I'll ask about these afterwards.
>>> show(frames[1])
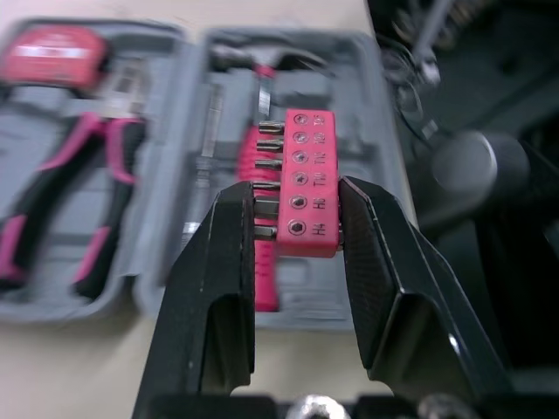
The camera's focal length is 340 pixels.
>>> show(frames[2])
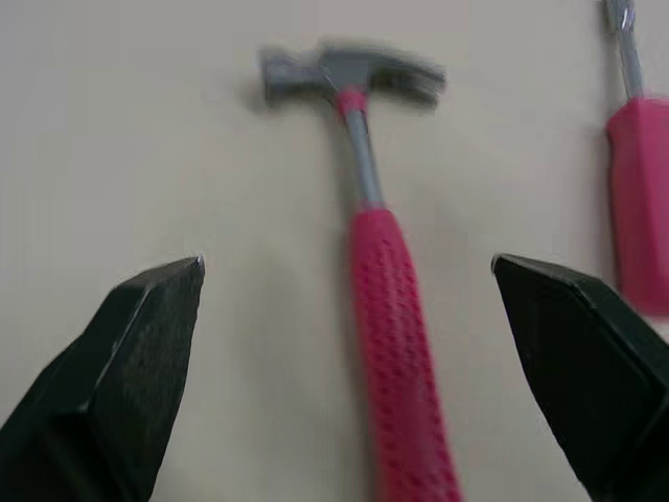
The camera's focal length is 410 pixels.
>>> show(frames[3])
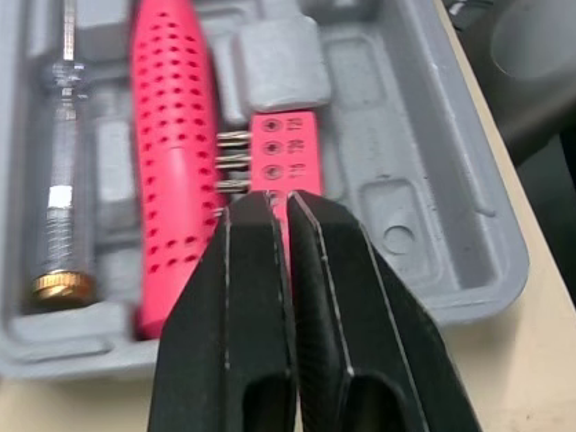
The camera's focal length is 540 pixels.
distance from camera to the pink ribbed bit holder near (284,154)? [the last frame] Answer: 13.9 centimeters
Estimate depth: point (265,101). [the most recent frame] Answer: 14.6 centimeters
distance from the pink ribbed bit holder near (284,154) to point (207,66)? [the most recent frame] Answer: 4.0 centimeters
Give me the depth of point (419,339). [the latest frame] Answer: 6.4 centimeters
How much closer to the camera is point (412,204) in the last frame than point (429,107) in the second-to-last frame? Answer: 3.7 centimeters
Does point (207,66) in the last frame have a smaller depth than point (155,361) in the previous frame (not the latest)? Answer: No
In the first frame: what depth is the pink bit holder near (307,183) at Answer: 9.5 centimeters
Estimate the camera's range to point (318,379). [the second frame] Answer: 12.9 centimeters
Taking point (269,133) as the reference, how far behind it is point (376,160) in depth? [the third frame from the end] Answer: 9.0 centimeters
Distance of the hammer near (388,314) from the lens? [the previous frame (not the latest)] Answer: 13.0 centimeters
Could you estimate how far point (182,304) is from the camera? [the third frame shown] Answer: 6.6 centimeters
